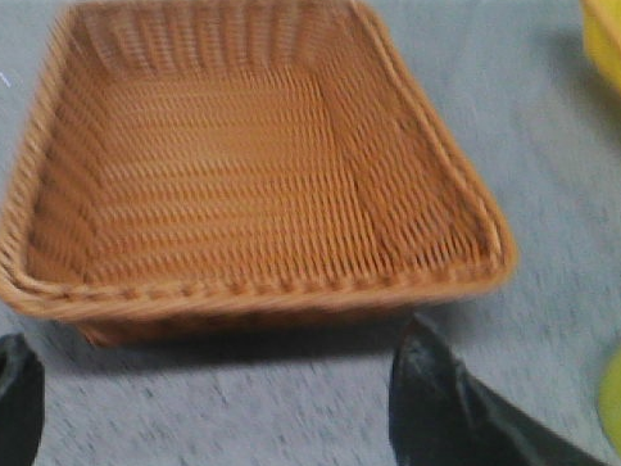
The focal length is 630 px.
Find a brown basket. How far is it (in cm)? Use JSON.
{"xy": [236, 161], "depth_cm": 43.1}
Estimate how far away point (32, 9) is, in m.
0.630
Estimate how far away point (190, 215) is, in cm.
38.7
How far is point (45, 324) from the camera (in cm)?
33.5
